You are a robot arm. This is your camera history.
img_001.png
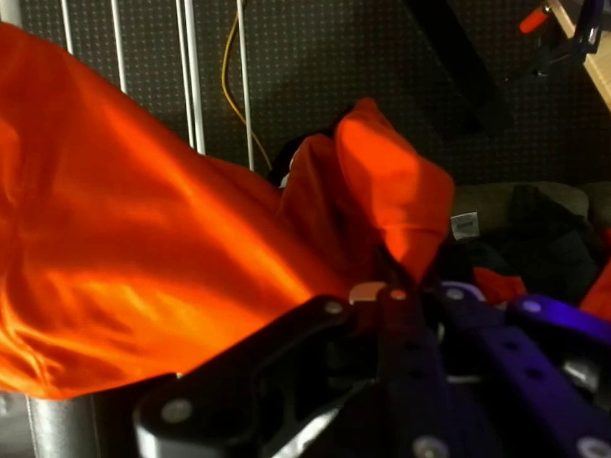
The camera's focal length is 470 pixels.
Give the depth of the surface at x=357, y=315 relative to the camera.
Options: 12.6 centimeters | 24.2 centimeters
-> 12.6 centimeters
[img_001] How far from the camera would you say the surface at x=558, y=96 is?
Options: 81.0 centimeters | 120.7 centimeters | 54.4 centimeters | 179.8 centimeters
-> 120.7 centimeters
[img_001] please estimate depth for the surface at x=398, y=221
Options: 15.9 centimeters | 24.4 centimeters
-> 15.9 centimeters
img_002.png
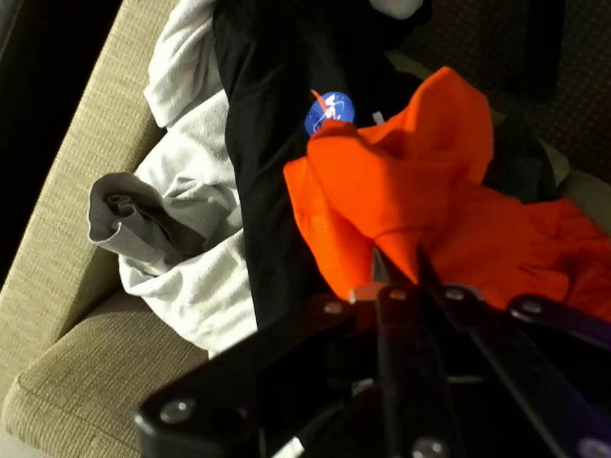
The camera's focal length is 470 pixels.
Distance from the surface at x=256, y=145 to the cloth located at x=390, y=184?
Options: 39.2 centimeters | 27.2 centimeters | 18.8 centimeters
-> 39.2 centimeters
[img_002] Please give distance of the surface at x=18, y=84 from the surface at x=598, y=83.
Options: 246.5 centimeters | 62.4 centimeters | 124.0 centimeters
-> 124.0 centimeters
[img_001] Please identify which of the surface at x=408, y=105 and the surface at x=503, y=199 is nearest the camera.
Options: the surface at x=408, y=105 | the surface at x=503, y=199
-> the surface at x=503, y=199
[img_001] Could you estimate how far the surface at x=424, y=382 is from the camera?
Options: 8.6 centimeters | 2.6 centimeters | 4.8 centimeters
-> 8.6 centimeters
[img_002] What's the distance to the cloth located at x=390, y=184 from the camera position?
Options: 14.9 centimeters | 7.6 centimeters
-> 14.9 centimeters
